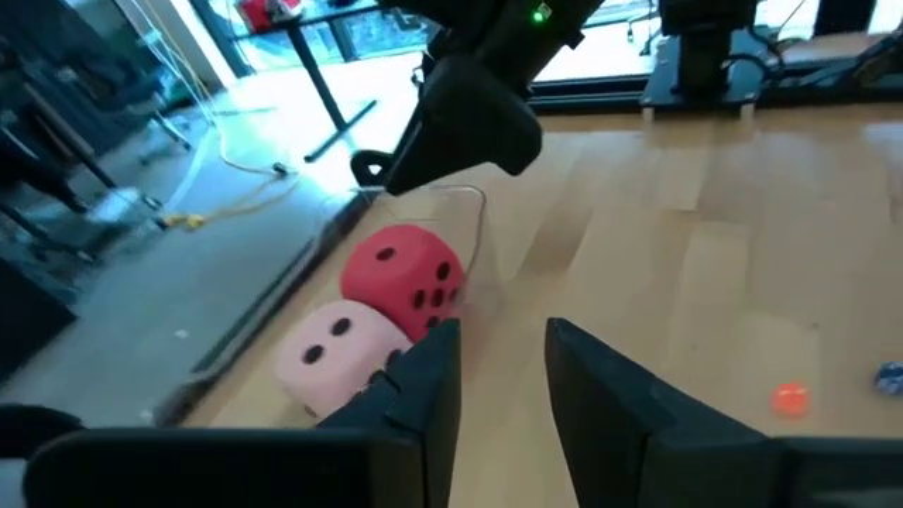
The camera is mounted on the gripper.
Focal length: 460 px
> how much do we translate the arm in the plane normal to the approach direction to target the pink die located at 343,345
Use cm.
9.2 to the left, then 11.5 down
